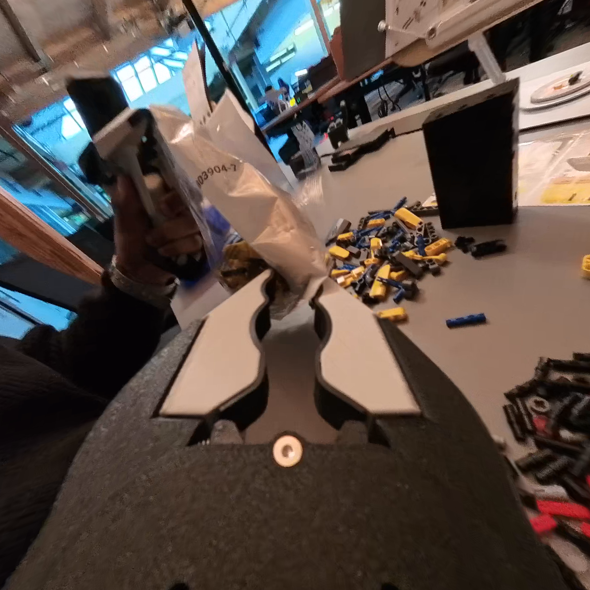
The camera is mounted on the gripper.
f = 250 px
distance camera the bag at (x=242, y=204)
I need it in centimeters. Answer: 12.4 cm
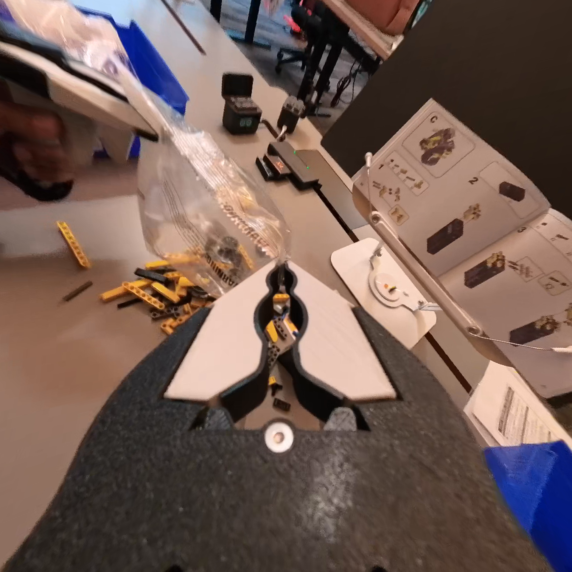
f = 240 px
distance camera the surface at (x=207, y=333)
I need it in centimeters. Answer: 8.4 cm
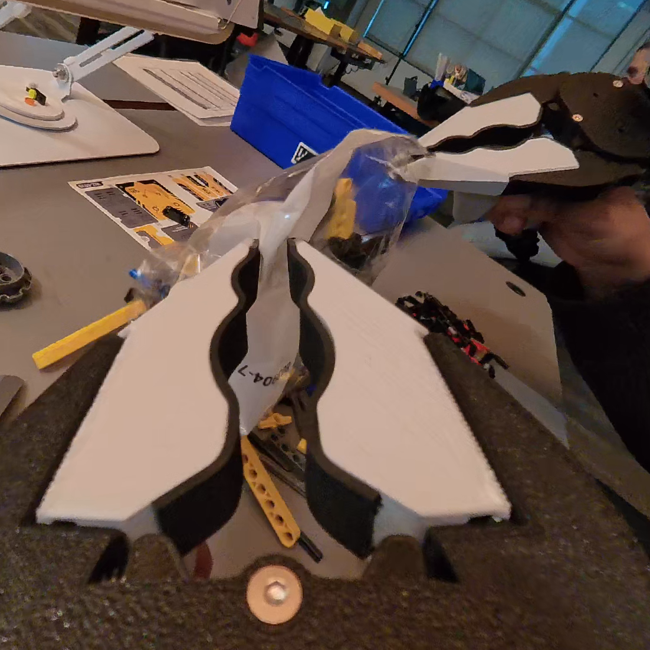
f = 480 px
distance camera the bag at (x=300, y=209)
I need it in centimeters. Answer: 14.3 cm
